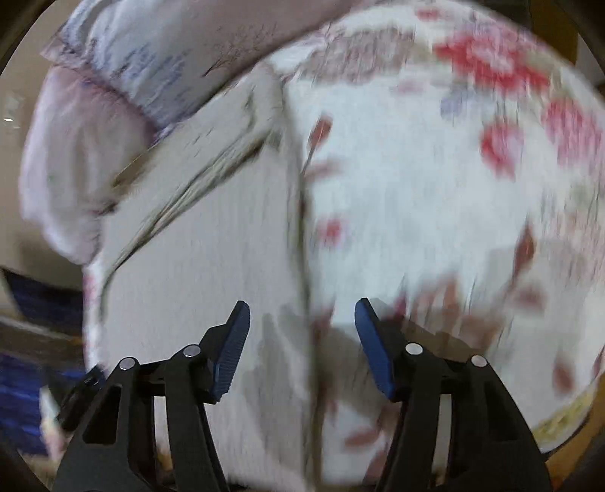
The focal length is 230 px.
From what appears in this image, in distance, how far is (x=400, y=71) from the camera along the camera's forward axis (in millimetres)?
153

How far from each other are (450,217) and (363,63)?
183 millimetres

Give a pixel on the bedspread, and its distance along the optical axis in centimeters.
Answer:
(434,197), 12.0 centimeters

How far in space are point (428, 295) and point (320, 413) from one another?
0.10 meters

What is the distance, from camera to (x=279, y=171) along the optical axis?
0.594 feet

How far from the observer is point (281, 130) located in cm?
19.5

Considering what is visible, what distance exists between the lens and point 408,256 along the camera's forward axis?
0.12m

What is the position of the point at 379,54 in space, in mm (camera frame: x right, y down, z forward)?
(80, -199, 169)

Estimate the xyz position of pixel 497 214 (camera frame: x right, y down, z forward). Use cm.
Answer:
(11.0, -1.8, 9.6)

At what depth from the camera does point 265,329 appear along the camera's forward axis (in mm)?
153

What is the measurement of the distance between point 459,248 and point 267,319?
0.13 m

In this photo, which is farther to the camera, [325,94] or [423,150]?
[325,94]

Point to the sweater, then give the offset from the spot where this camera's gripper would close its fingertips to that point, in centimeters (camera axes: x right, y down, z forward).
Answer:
[204, 265], offset (-9.1, -2.0, 7.3)

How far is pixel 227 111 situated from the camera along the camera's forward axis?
0.860 feet

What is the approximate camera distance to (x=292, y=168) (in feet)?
0.58

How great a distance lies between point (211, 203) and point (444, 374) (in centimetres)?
23.0

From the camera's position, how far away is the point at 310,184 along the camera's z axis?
0.557ft

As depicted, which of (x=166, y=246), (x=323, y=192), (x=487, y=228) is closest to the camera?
(x=487, y=228)

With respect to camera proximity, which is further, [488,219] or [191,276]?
[191,276]
